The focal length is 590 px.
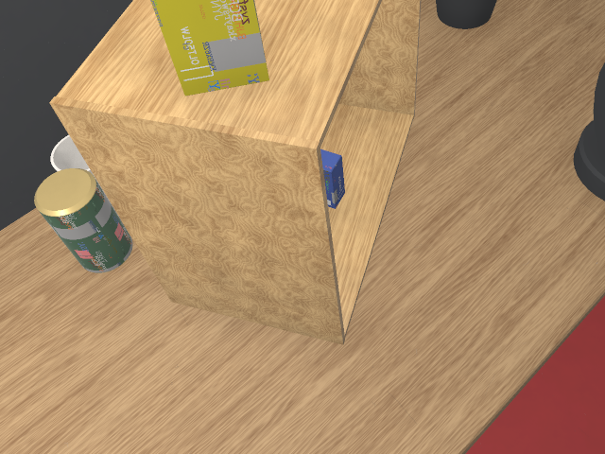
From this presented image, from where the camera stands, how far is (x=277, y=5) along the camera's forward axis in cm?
48.5

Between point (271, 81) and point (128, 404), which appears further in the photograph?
point (128, 404)

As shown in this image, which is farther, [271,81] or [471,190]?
[471,190]

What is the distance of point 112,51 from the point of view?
471 millimetres

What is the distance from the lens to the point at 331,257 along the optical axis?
1.612ft

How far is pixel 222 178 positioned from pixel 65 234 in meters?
0.286

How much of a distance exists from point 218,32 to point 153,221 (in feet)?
0.684

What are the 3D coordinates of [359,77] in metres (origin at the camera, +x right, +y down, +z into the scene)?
(0.076, -0.199, 0.785)

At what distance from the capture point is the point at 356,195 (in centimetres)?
73.8

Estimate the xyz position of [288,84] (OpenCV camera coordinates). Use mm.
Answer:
(-10, -102, 426)

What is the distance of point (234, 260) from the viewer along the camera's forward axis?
552 mm

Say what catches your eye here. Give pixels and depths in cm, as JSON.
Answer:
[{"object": "can", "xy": [84, 219], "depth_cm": 64.2}]

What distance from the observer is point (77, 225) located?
642 mm

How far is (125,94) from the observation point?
440 millimetres

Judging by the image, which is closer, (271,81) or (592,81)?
(271,81)

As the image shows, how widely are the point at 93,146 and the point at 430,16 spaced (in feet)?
2.163

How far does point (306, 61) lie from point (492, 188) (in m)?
0.380

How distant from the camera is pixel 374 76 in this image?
77.5 cm
